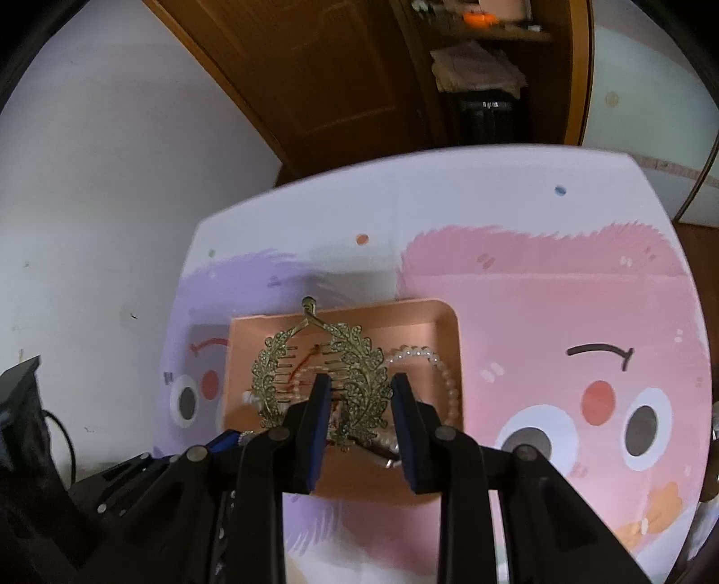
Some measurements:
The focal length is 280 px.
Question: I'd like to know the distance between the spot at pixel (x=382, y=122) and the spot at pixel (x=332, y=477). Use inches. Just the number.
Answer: 56.9

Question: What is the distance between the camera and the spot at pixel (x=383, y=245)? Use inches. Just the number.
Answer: 9.8

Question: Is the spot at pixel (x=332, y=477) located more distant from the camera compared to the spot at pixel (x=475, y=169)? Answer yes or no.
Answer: no

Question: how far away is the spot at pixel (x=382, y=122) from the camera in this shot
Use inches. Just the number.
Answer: 45.2

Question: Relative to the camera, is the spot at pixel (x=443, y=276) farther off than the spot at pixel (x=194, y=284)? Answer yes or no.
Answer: no

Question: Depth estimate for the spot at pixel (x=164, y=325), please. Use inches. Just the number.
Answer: 28.9

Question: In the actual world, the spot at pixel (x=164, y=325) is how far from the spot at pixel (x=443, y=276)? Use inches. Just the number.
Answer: 34.6

